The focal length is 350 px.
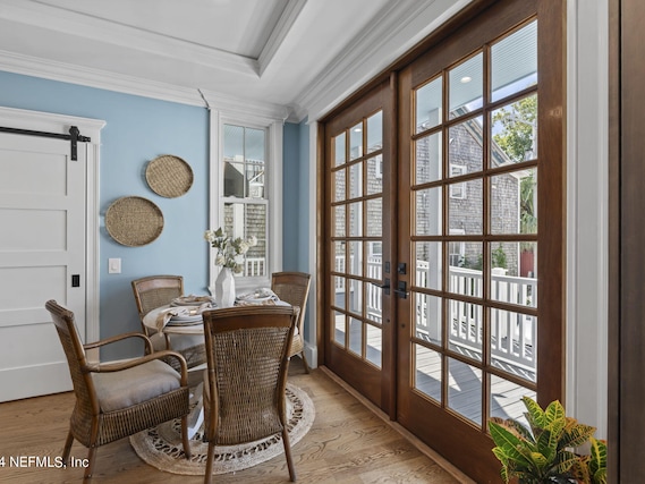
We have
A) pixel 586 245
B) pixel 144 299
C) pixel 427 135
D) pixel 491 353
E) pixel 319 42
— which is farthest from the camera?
pixel 144 299

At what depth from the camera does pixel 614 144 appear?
1.84 ft

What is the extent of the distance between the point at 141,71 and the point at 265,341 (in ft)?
8.33

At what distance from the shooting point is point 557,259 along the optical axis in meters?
1.32

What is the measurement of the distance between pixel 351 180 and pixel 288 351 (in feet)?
5.26

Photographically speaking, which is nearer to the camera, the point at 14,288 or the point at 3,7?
the point at 3,7

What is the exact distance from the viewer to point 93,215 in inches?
113

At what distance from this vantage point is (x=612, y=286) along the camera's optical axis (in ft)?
1.89

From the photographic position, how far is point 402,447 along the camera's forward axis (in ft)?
6.63

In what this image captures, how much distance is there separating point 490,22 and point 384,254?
54.6 inches

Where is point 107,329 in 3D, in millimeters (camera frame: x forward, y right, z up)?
(2949, -1814, -736)

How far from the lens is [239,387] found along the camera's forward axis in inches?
63.9

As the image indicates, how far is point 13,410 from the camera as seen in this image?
97.8 inches

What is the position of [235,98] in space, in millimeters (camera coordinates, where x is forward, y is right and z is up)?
(3350, -837, 1384)

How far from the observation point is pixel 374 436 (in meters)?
2.13

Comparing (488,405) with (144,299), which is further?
(144,299)

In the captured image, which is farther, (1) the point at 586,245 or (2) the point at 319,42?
(2) the point at 319,42

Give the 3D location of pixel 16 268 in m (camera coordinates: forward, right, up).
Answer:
(2.64, -2.30, -0.20)

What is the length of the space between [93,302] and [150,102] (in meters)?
1.77

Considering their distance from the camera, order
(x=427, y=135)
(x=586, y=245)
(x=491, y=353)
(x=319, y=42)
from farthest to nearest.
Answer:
1. (x=319, y=42)
2. (x=427, y=135)
3. (x=491, y=353)
4. (x=586, y=245)

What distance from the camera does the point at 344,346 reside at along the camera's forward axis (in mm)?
2963

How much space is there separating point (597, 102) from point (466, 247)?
83 cm

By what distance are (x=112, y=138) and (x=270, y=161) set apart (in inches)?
54.9
